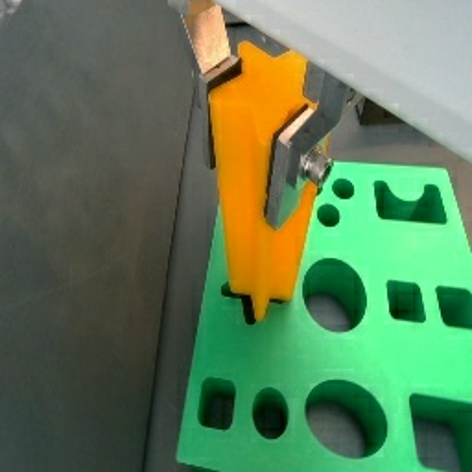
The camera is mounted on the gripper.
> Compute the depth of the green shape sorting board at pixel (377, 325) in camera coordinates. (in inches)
9.0 inches
